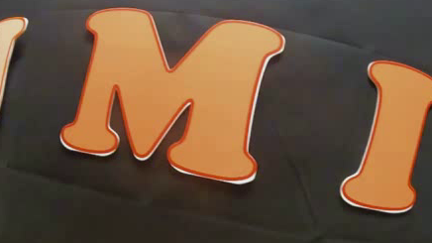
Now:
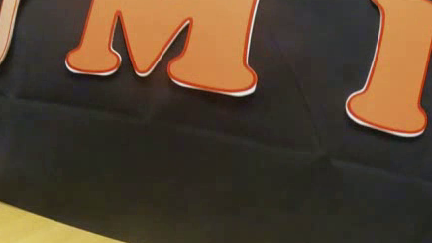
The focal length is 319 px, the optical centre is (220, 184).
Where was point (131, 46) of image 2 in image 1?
[129, 126]
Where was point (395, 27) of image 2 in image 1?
[391, 105]
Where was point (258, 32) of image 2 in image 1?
[258, 117]
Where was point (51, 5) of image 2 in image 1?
[43, 66]
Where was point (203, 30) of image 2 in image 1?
[204, 113]
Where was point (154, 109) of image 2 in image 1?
[153, 193]
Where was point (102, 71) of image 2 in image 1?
[99, 151]
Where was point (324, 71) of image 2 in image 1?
[321, 155]
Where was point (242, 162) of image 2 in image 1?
[240, 242]
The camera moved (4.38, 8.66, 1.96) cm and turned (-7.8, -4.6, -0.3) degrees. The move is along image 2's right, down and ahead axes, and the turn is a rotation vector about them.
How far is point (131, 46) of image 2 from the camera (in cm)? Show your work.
In image 1: (129, 126)
Lens distortion: too large to triangulate
Depth by eye ≈ 50.6 cm
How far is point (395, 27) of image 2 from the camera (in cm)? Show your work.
In image 1: (391, 105)
Lens distortion: too large to triangulate
Depth by eye ≈ 44.3 cm
